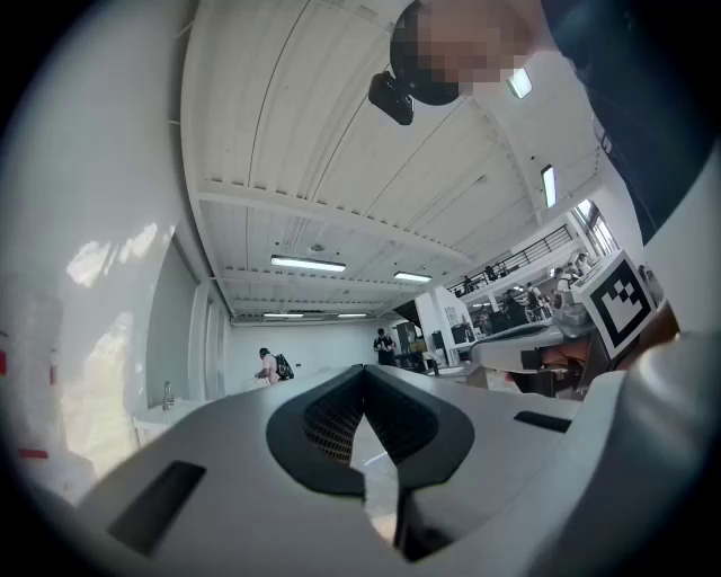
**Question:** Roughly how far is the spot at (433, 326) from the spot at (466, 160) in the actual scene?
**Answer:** 18.0 ft

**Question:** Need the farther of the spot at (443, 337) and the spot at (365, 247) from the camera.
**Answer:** The spot at (443, 337)

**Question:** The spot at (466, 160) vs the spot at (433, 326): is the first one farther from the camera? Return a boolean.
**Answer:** False

